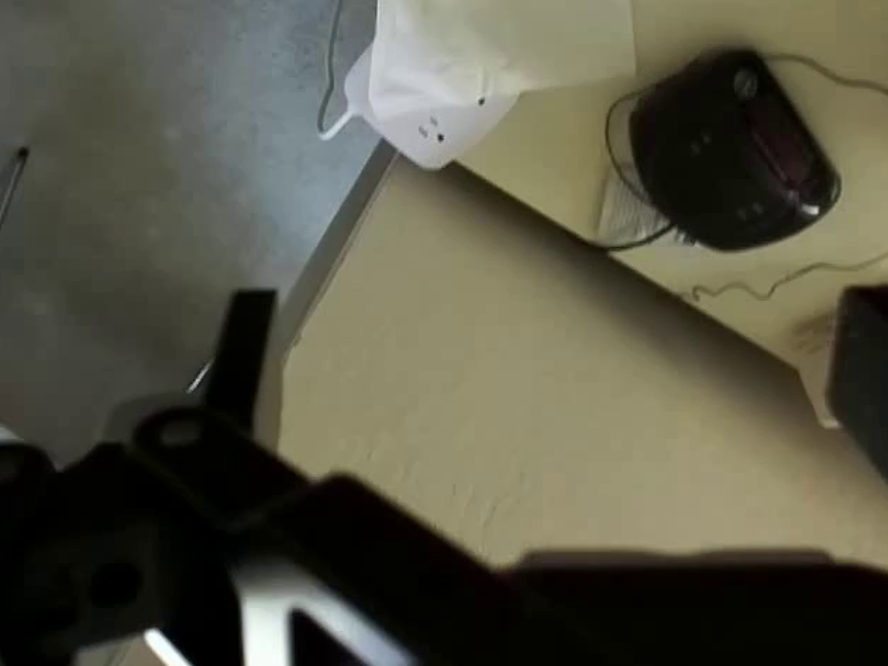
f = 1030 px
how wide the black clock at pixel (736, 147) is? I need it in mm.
109 millimetres, roughly.
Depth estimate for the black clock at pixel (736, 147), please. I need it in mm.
The depth is 655 millimetres.
